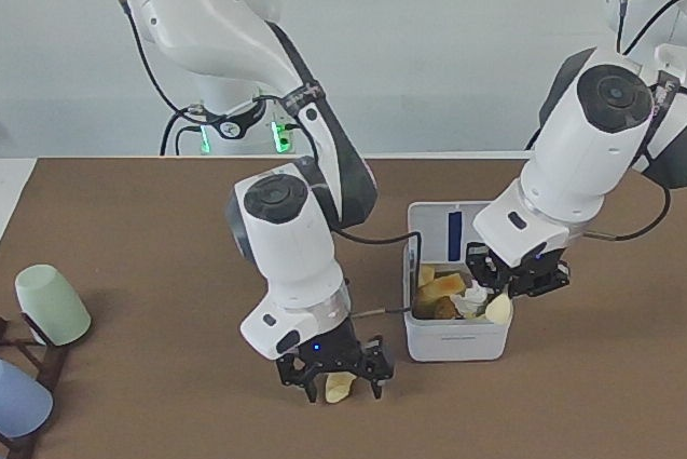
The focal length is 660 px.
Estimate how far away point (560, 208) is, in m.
0.64
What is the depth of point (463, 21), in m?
1.72
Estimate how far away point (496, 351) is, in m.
0.97
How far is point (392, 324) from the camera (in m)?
1.02
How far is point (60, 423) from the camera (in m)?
0.92
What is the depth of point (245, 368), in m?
0.98
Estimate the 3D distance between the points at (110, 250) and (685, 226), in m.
0.97
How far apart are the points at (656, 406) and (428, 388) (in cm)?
32.9
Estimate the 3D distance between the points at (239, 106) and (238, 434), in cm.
63.7
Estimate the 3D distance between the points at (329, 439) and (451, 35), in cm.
123.0
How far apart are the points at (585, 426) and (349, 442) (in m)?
0.33
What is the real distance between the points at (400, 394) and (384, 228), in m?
0.32
